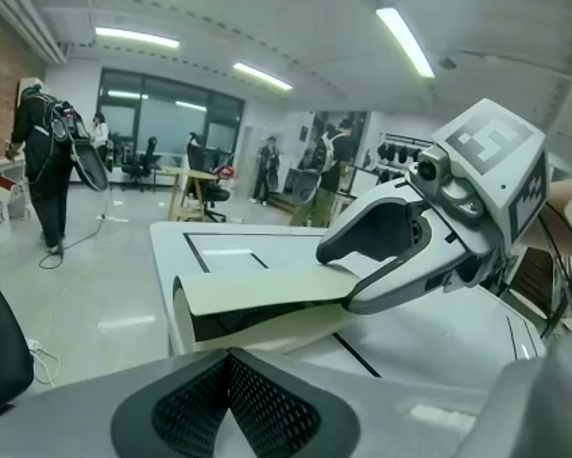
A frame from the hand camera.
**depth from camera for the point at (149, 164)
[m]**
Maybe 3.41m.

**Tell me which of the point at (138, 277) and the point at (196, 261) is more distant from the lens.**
The point at (138, 277) sits farther back.

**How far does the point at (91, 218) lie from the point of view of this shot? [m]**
Somewhere near 1.74m.

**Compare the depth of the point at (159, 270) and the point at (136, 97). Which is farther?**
The point at (136, 97).

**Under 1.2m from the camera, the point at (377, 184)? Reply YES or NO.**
NO.

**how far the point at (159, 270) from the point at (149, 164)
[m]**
Just about 4.37m.

